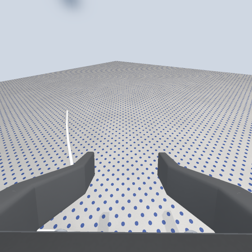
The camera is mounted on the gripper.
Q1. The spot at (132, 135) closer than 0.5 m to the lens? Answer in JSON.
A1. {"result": true}

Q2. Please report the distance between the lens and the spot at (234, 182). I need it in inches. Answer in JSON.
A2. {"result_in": 5.8}

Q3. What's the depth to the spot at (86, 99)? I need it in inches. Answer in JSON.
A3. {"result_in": 14.8}

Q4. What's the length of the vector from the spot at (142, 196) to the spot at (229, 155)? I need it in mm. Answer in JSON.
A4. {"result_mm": 150}

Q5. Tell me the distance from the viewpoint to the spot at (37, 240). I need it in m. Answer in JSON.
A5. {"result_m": 0.026}

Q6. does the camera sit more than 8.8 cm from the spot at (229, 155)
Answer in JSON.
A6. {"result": true}

